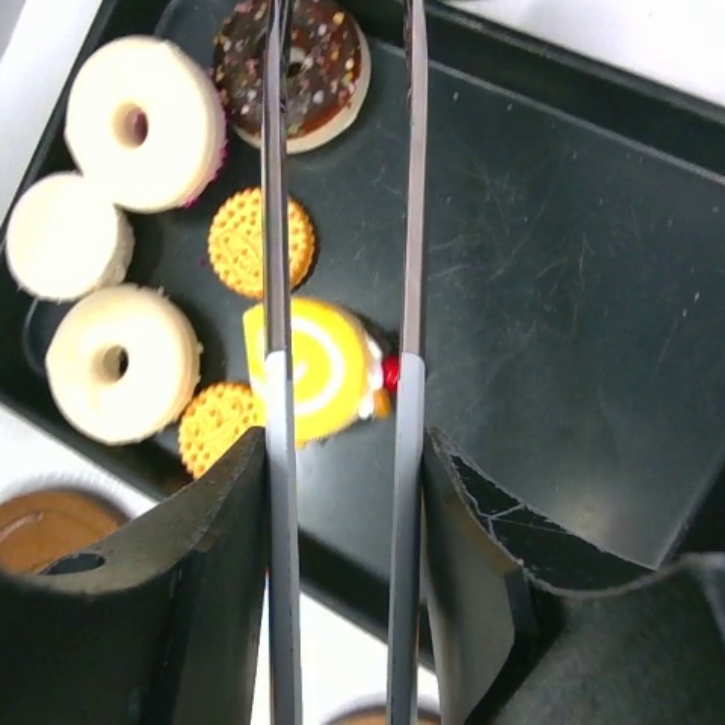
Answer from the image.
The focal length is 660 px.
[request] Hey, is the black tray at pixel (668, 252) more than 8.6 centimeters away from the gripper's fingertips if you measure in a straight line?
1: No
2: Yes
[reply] 2: Yes
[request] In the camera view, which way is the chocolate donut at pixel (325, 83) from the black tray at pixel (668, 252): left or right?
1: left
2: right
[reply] 1: left
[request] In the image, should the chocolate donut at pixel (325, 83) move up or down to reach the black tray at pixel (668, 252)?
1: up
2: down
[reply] 2: down
